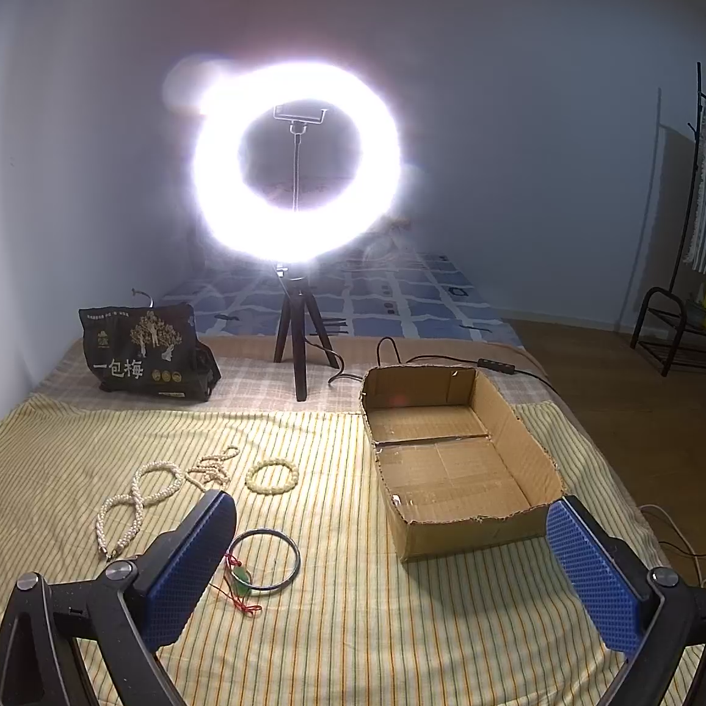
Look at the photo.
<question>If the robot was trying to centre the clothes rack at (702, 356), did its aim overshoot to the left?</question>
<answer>Yes.</answer>
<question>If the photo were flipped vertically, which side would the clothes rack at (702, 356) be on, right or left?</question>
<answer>Right.</answer>
